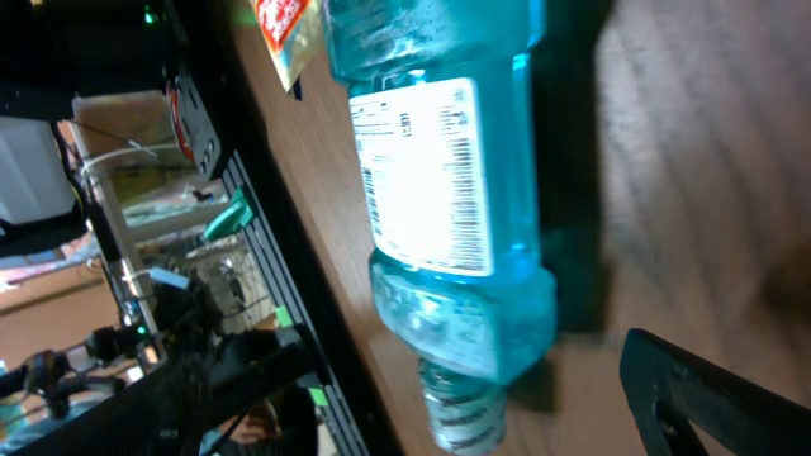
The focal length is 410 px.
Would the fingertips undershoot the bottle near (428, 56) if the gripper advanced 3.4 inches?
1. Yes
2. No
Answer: 2
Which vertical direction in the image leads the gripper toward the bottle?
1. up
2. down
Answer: 1
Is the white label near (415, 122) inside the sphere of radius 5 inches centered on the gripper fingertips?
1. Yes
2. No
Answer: 1
